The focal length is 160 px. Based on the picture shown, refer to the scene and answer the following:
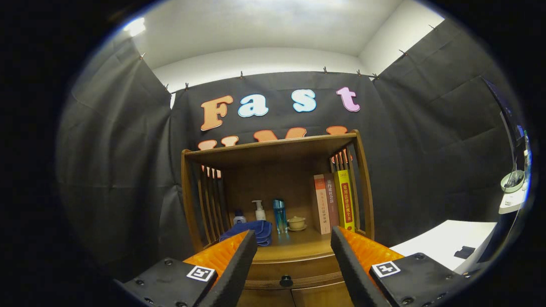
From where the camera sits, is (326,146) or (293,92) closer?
(326,146)

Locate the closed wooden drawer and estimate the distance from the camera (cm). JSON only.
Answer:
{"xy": [292, 272], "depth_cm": 39.0}

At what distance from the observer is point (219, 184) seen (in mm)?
818

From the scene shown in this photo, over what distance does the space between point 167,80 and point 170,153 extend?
6.294ft

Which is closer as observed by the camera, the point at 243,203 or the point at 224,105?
the point at 243,203

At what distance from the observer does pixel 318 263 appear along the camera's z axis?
389mm

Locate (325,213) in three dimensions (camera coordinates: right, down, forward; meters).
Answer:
(0.214, 0.287, 0.614)

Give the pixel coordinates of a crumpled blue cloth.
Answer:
(257, 229)

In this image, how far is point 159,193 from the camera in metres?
0.969

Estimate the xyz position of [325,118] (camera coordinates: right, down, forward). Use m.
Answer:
(0.440, -0.347, 1.321)

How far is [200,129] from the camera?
4.232ft

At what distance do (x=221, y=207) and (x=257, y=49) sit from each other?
113.69 inches

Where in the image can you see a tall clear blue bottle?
(280, 216)

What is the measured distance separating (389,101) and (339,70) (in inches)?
29.83

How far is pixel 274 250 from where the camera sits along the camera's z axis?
49.7 cm

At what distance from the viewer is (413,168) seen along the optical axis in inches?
42.25

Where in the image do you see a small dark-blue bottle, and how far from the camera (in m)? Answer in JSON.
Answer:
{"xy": [239, 218], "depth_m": 0.766}

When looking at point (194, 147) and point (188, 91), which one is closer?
point (194, 147)

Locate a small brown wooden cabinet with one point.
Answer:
(285,299)

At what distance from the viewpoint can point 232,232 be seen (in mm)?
596

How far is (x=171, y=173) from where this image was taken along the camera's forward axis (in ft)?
3.687

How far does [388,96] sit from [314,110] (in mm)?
971
